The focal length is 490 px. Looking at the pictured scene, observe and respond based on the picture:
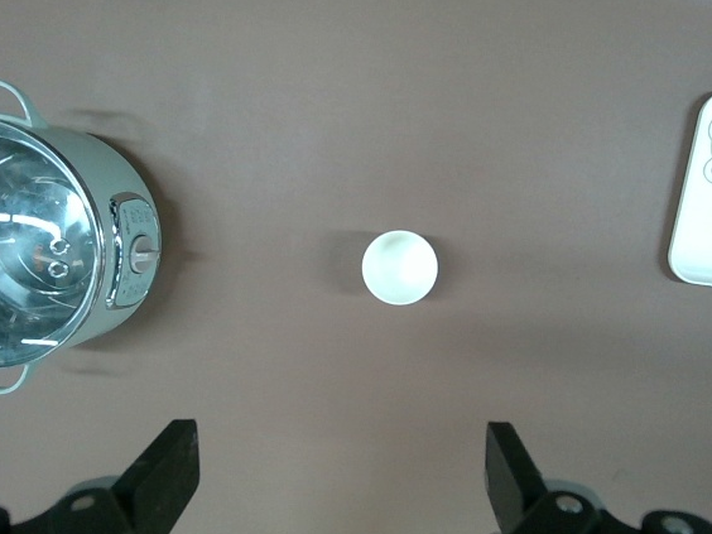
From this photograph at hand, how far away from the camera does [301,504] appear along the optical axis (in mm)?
637

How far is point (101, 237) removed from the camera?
46.6 cm

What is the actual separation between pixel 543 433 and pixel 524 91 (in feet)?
1.355

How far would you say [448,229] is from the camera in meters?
0.574

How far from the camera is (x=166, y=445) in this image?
0.136 meters

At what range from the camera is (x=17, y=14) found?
22.55 inches

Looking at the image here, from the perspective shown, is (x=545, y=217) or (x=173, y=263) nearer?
(x=545, y=217)

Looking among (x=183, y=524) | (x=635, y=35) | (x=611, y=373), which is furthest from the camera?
(x=183, y=524)

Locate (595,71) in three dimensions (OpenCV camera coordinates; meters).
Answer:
(0.270, -0.221, 0.537)

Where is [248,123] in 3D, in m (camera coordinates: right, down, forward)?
(-0.125, -0.168, 0.573)

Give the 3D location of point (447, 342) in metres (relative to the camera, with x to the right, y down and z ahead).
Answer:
(0.112, 0.092, 0.593)

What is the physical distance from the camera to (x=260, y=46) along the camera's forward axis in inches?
22.01

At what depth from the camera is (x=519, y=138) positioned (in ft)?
1.817

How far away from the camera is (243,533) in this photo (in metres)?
0.649

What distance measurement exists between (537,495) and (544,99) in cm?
52.6

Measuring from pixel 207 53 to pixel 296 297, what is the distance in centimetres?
30.1

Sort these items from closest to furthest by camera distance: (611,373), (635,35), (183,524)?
1. (635,35)
2. (611,373)
3. (183,524)

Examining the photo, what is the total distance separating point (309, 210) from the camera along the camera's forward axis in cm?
58.2

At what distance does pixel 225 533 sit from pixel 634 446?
53.8 centimetres

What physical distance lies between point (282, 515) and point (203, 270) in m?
0.335

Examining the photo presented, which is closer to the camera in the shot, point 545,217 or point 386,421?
point 545,217

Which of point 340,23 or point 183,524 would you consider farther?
point 183,524

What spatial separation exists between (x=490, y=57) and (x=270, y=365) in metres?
0.447
